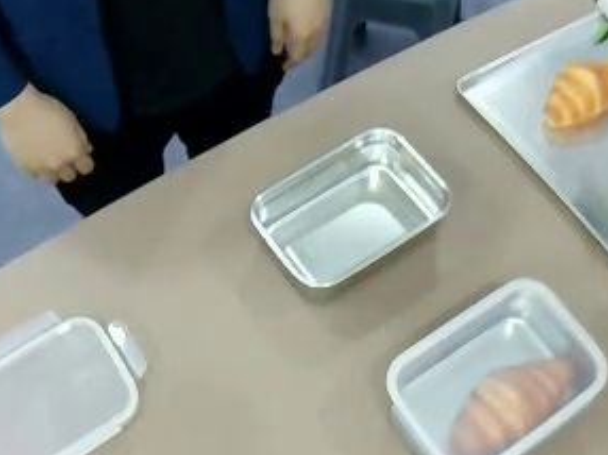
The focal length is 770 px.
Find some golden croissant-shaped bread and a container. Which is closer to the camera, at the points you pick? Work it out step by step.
Golden croissant-shaped bread: at (515, 398), depth ≈ 67.0 cm
Container: at (519, 324), depth ≈ 74.1 cm
Compare the depths: 67.0 < 74.1
Answer: golden croissant-shaped bread
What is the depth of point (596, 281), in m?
0.76
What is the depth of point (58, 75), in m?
0.77
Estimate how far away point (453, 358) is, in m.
0.74
